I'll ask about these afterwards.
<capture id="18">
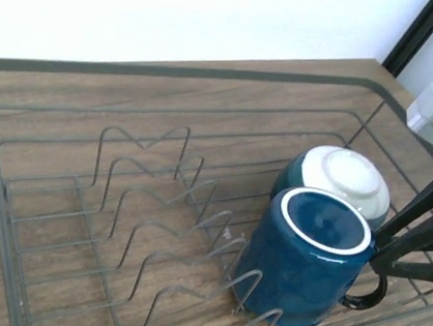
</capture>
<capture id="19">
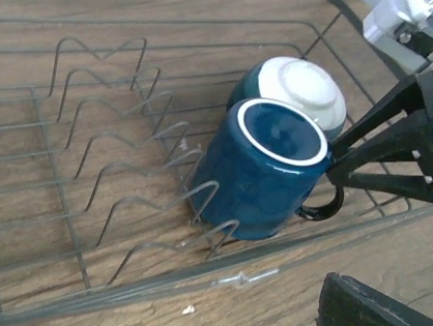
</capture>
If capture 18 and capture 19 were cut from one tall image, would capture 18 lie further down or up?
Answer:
up
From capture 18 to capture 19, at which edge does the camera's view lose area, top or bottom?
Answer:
top
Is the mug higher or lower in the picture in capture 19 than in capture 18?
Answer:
higher
